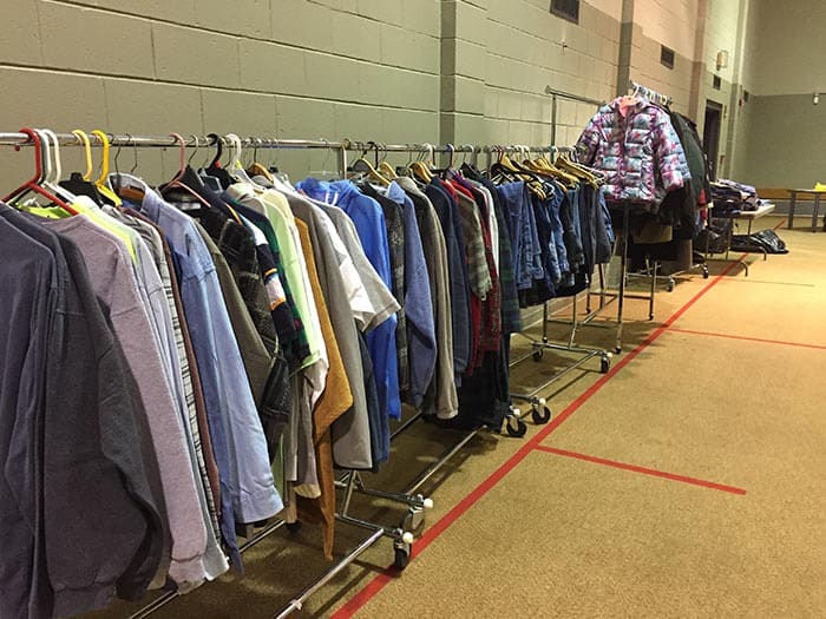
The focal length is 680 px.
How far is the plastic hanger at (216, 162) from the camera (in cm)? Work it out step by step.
Edge pixels: (209, 133), (223, 188)
True size ≈ 16.3 cm
Size in the image = √((223 − 209)² + (188 − 133)²) = 57 px
Depth = focal length × true size / size in the image = 680 × 16.3 / 57 = 194.5 cm
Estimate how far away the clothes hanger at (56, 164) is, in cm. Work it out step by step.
Edge pixels: (44, 128), (65, 206)
True size ≈ 16.8 cm
Size in the image = √((65 − 44)² + (206 − 128)²) = 81 px
Depth = focal length × true size / size in the image = 680 × 16.8 / 81 = 141.0 cm
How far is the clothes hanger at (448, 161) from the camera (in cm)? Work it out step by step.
Edge pixels: (446, 143), (442, 175)
True size ≈ 13.3 cm
Size in the image = √((446 − 442)² + (175 − 143)²) = 32 px
Depth = focal length × true size / size in the image = 680 × 13.3 / 32 = 282.6 cm
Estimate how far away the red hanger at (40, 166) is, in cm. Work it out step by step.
Edge pixels: (21, 129), (77, 214)
True size ≈ 20.8 cm
Size in the image = √((77 − 21)² + (214 − 129)²) = 102 px
Depth = focal length × true size / size in the image = 680 × 20.8 / 102 = 138.7 cm
